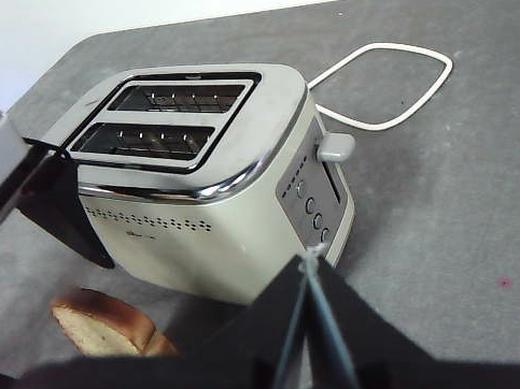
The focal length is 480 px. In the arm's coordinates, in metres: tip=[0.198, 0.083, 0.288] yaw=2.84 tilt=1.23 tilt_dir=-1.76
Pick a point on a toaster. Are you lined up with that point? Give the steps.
Toaster: pixel (194, 184)
Going straight down, the gripper lands: below the image
Error right in the image ≈ -0.112 m
Error up in the image ≈ 0.158 m
Image right, in the arm's axes = (cos(yaw), sin(yaw)) = (cos(2.84), sin(2.84)) = (-0.955, 0.297)
Image up, in the arm's axes = (-sin(yaw), cos(yaw)) = (-0.297, -0.955)
Move = error right × image right + error up × image up = -0.112 × (-0.955, 0.297) + 0.158 × (-0.297, -0.955) = (0.060, -0.184) m
New position = tip + move = (0.198, 0.083) + (0.060, -0.184) = (0.258, -0.101) m
Distance to move = √(0.060² + (-0.184)²) = 0.194 m
Lined up (within 0.02 m)? 0.194 ≥ 0.02, so no
